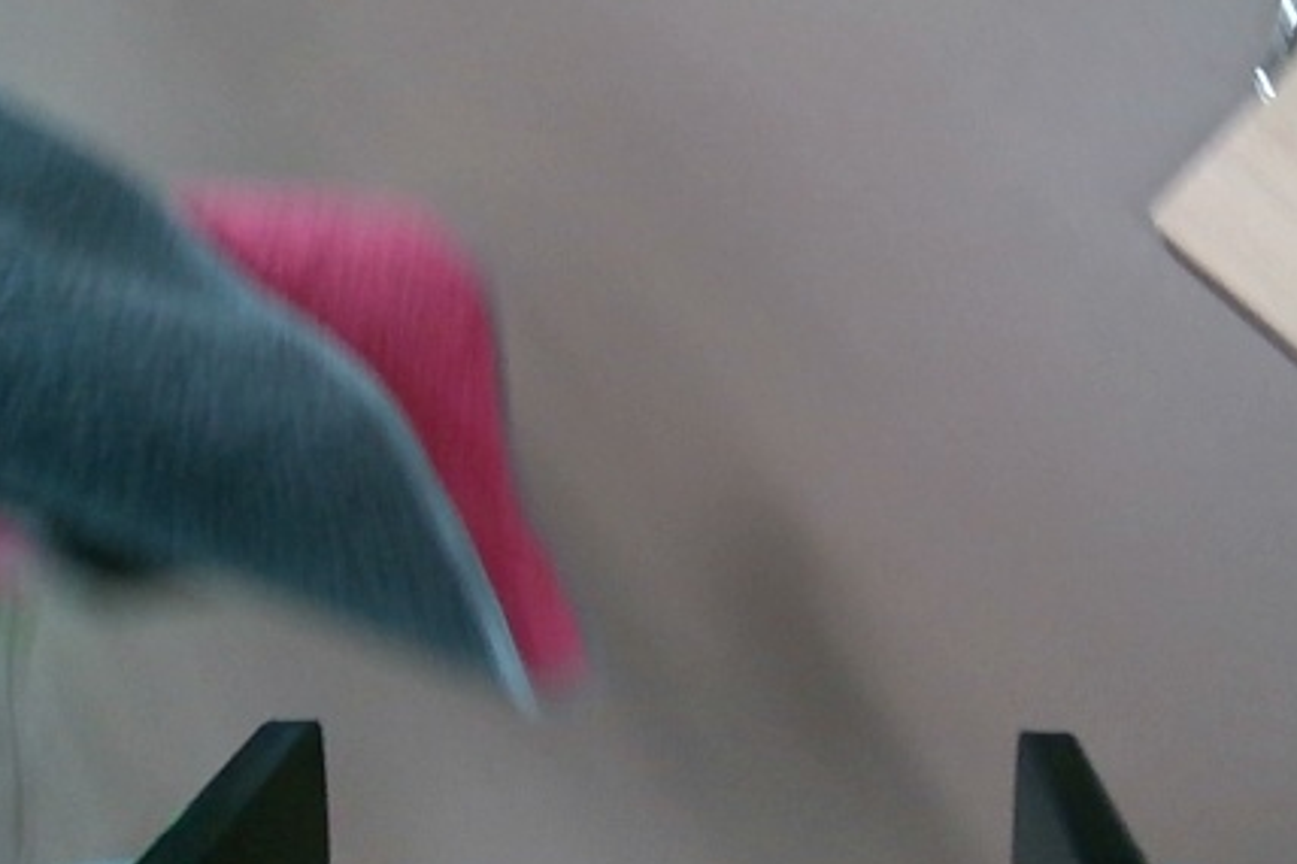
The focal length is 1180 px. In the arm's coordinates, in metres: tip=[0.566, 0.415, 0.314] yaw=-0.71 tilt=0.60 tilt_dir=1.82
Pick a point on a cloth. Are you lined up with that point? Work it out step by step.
Cloth: pixel (116, 386)
Going straight down, the gripper lands at: (1143, 645)
Gap right in the image ≈ -0.142 m
Gap up in the image ≈ 0.065 m
Image right, in the arm's axes = (cos(yaw), sin(yaw)) = (cos(-0.71), sin(-0.71)) = (0.758, -0.652)
Image up, in the arm's axes = (-sin(yaw), cos(yaw)) = (0.652, 0.758)
Move = gap right * image right + gap up * image up = -0.142 * (0.758, -0.652) + 0.065 * (0.652, 0.758) = (-0.065, 0.142) m
Target = tip + move = (0.566, 0.415) + (-0.065, 0.142) = (0.501, 0.557) m
Distance to move = sqrt((-0.065)^2 + 0.142^2) = 0.156 m
Lined up (within 0.02 m)? 0.156 >= 0.02, so no
